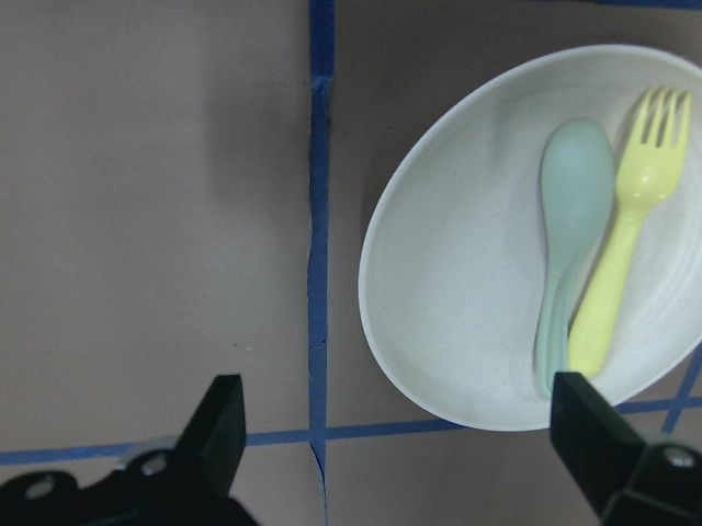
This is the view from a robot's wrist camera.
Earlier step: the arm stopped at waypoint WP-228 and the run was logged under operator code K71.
In this picture, how far from the camera is pixel (310, 424)?
Answer: 30.0 cm
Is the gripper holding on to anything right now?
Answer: No, its jaws are open and nothing is held between them.
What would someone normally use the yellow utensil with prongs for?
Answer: Picking up food to eat
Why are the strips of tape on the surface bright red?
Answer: They're blue, not red.
Am I right that pixel (443, 477) is closer to the camera than pixel (137, 267), or not?
Answer: no
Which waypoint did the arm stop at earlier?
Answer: The arm stopped at waypoint WP-228.
Need depth of the spoon located at (575, 192) from the camera.
Answer: 23.9 cm
